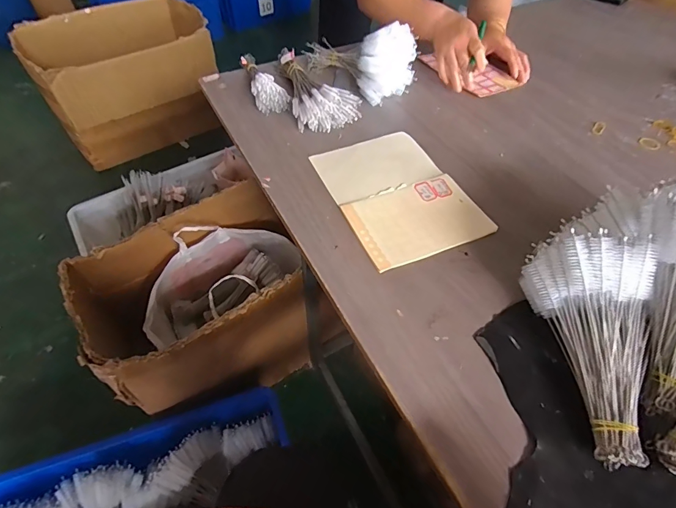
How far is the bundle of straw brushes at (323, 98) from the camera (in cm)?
73.8
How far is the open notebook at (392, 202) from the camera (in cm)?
58.3
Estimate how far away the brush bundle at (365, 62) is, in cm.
77.2
